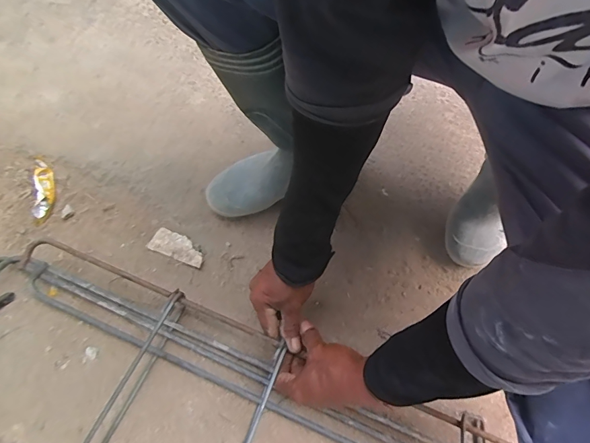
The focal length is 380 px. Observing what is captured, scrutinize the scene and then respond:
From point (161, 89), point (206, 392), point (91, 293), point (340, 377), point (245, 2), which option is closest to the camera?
point (245, 2)

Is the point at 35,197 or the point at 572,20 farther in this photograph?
the point at 35,197

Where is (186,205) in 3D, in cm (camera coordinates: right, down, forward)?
(-18.1, -2.7, 66.3)

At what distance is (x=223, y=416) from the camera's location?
51.8cm

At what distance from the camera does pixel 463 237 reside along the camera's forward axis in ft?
1.896

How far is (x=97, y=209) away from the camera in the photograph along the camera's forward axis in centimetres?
68.2

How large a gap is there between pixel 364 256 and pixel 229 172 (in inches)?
10.23

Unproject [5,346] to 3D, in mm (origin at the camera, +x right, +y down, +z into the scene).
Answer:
(-406, 176, 573)

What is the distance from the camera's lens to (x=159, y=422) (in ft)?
1.693

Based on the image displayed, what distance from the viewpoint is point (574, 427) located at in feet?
0.868

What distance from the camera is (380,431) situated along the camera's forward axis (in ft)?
1.626

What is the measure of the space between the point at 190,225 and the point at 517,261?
20.20 inches

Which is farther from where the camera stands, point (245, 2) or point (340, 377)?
point (340, 377)

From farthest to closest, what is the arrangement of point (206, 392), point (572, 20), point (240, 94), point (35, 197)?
1. point (35, 197)
2. point (206, 392)
3. point (240, 94)
4. point (572, 20)

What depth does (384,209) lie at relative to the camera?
2.138ft

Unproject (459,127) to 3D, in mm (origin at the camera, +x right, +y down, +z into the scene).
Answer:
(317, -180, 711)

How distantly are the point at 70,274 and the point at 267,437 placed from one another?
38.2 cm

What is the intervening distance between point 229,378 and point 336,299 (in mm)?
189

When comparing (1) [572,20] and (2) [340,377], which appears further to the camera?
(2) [340,377]

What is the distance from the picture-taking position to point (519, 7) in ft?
0.619

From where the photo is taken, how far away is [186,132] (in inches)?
28.15

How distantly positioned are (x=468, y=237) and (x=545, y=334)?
370 mm

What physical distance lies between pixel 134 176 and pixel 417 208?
1.613 feet
